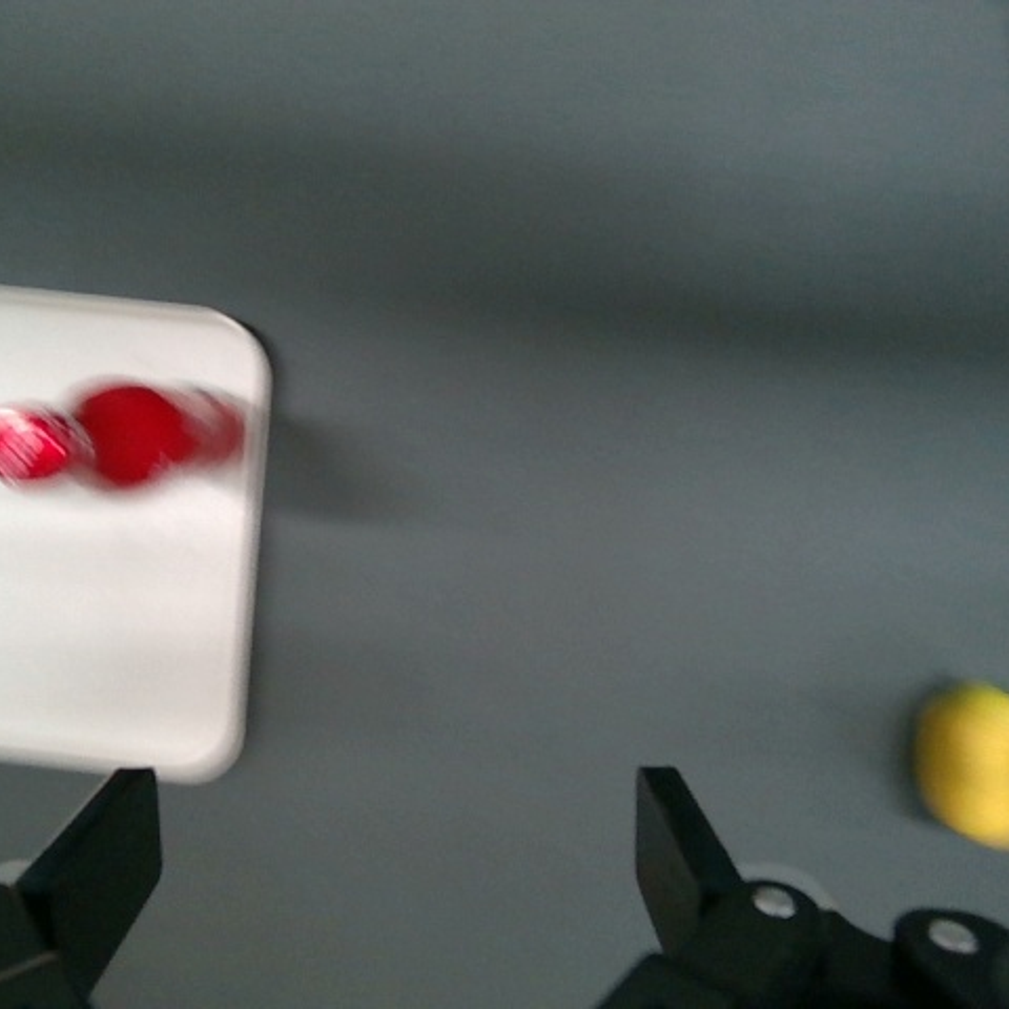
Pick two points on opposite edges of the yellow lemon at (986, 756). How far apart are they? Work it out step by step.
True size ≈ 8.9 cm
Endpoints: (986, 684), (986, 848)
Size in the image = 848 - 684 = 164 px
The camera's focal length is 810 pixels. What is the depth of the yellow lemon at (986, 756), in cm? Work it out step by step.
Depth = focal length * true size / size in the image = 810 * 8.9 / 164 = 44.0 cm
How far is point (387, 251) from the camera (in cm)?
44.2
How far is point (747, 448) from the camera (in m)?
0.451
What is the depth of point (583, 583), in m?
0.461
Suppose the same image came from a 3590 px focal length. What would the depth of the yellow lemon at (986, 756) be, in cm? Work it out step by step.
Depth = focal length * true size / size in the image = 3590 * 8.9 / 164 = 194.8 cm
